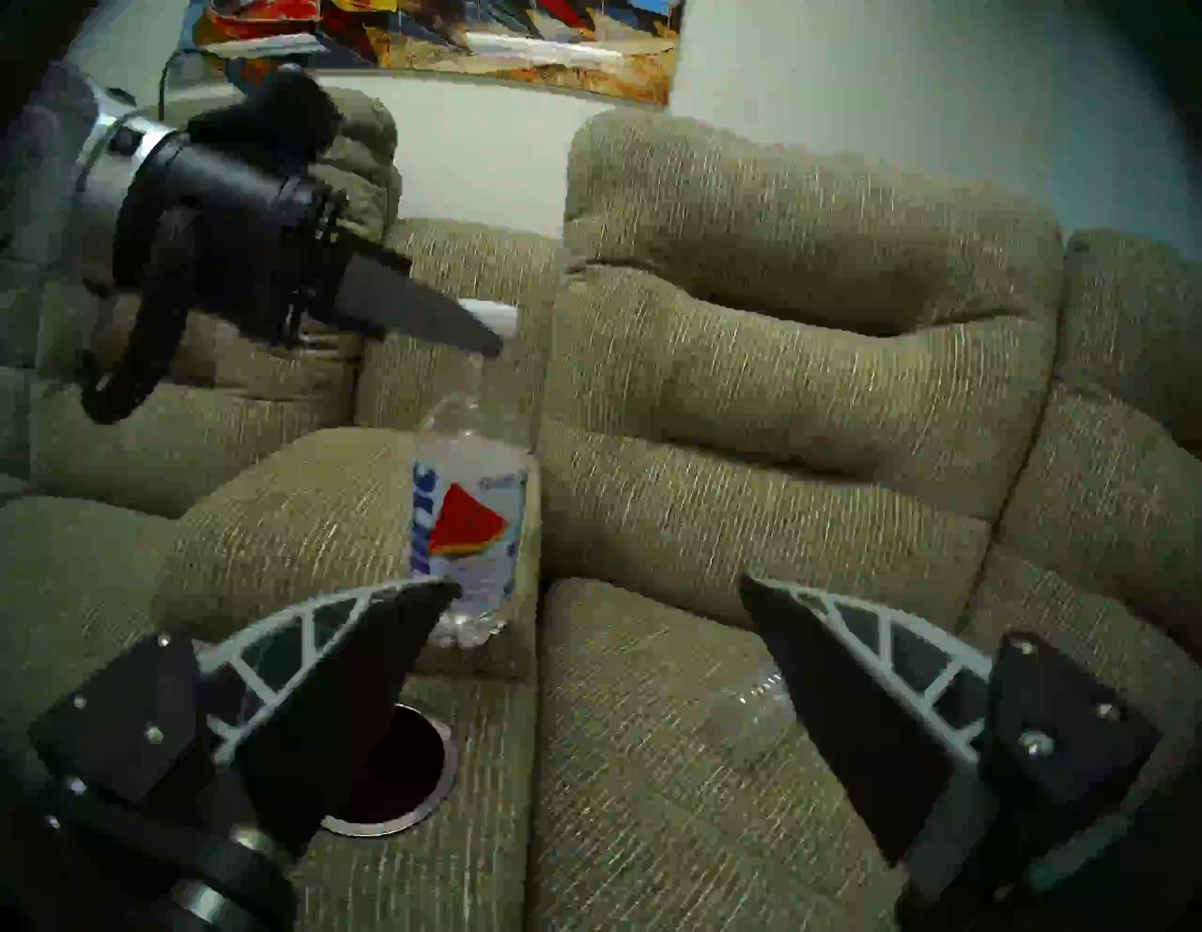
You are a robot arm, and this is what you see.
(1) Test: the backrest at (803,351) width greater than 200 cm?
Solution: No
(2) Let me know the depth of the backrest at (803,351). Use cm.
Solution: 55.4 cm
